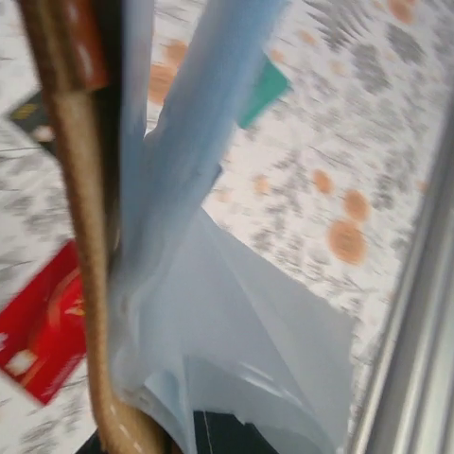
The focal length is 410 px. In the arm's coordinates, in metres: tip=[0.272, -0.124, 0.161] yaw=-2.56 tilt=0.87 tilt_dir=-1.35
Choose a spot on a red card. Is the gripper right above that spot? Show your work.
Red card: pixel (31, 342)
Spot straight below the gripper: (75, 379)
Offset right in the image ≈ -0.026 m
Offset up in the image ≈ 0.020 m
Image right, in the arm's axes = (cos(yaw), sin(yaw)) = (cos(-2.56), sin(-2.56)) = (-0.836, -0.549)
Image up, in the arm's axes = (-sin(yaw), cos(yaw)) = (0.549, -0.836)
Move = offset right × image right + offset up × image up = -0.026 × (-0.836, -0.549) + 0.020 × (0.549, -0.836) = (0.033, -0.002) m
Target = tip + move = (0.272, -0.124) + (0.033, -0.002) = (0.305, -0.126) m
Distance to move = √(0.033² + (-0.002)²) = 0.033 m
Lined up (within 0.02 m)? 0.033 ≥ 0.02, so no
